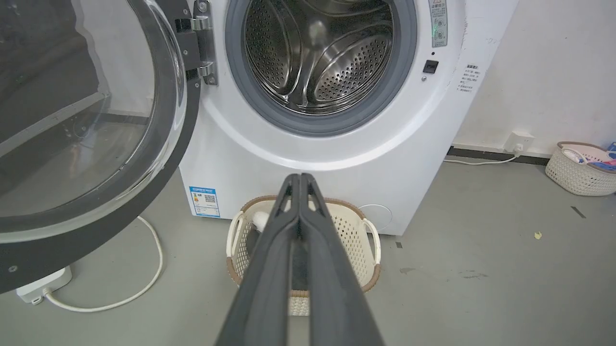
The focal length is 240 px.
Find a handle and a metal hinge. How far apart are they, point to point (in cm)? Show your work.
Handle: at (368, 224), depth ≈ 52.2 cm
Metal hinge: at (202, 27), depth ≈ 39.0 cm
Gap in the image plane ≈ 48.2 cm
Depth gap = 52.2 - 39.0 = 13.2 cm
Total distance = √(gap in the image plane² + depth gap²) = √(48.2² + 13.2²) = 50.0 cm
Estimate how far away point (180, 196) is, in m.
0.76
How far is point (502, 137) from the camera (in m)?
1.05
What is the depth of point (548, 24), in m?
0.78
